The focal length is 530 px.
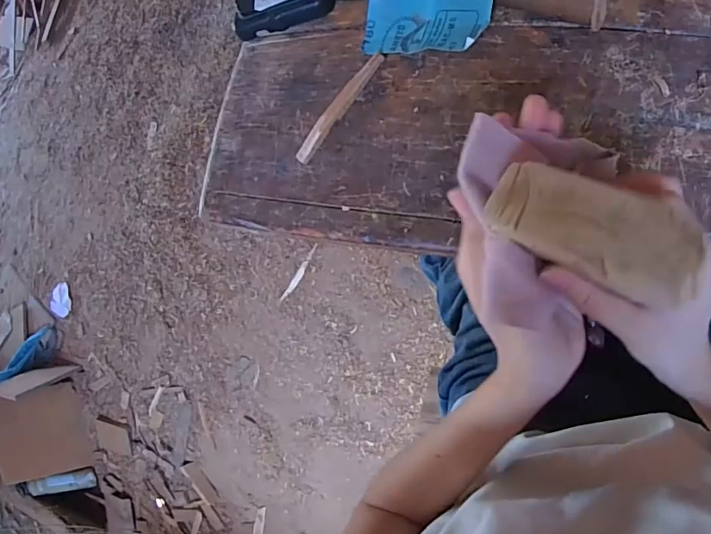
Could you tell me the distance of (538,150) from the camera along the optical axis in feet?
0.882

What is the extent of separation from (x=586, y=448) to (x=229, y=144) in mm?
404

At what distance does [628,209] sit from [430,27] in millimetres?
262

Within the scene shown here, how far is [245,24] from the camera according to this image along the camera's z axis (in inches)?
18.19

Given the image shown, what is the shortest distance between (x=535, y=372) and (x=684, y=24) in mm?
313

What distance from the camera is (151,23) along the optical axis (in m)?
1.737

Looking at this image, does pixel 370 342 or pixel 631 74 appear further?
pixel 370 342

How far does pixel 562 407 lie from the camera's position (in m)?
0.438

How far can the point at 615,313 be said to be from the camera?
0.251m

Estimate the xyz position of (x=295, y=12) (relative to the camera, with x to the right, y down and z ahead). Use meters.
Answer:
(-0.067, -0.225, 0.443)

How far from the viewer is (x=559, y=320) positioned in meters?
0.272

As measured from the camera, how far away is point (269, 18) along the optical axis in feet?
1.482

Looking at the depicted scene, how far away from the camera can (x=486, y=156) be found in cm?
27.0

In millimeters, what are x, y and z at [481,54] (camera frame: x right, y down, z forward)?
(97, -171, 392)

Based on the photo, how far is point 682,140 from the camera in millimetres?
328

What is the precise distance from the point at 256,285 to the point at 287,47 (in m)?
1.026

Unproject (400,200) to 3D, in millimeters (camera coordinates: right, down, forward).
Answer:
(34, -50, 398)

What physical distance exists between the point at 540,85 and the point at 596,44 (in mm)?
61

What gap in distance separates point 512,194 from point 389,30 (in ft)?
0.808
